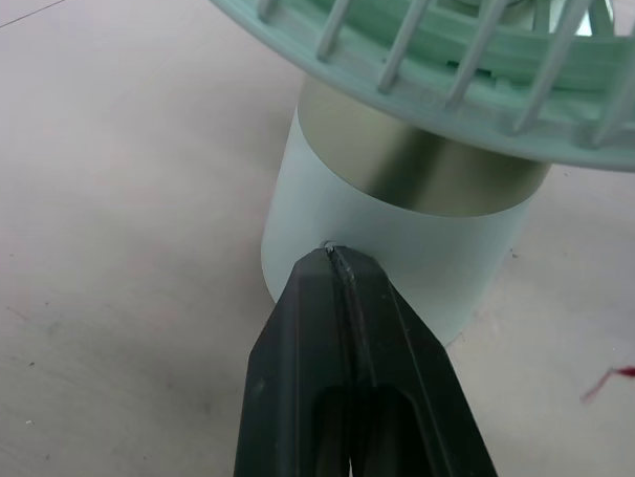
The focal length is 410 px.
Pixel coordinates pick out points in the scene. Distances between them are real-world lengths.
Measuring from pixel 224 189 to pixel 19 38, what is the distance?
0.15 meters

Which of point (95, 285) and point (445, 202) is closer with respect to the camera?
point (445, 202)

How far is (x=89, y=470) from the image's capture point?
3.81 inches

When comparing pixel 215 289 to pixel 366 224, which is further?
pixel 215 289

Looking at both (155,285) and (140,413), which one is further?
(155,285)

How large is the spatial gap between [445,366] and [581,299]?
11.3 cm

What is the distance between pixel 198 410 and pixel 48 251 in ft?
0.24

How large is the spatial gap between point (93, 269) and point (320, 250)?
0.256ft

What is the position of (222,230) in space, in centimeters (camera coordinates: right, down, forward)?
(-3.3, -0.3, 14.4)

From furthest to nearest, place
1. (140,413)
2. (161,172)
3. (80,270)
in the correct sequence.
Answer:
1. (161,172)
2. (80,270)
3. (140,413)

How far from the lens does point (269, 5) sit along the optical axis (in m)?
0.06

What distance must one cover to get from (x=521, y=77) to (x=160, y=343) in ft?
0.36

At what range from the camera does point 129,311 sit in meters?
0.12

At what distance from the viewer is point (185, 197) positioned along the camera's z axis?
0.496 feet

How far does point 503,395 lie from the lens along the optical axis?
12.3 cm

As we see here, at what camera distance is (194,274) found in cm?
13.2

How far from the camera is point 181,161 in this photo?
0.16m

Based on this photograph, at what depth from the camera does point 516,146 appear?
0.188 ft

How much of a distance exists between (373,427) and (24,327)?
106 millimetres

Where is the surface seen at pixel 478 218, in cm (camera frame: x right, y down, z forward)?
(3.5, -0.4, 8.9)

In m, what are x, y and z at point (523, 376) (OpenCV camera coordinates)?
(0.064, 0.043, 0.128)

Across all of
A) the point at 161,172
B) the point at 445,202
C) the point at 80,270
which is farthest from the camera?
the point at 161,172

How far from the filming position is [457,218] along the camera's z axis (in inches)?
3.45
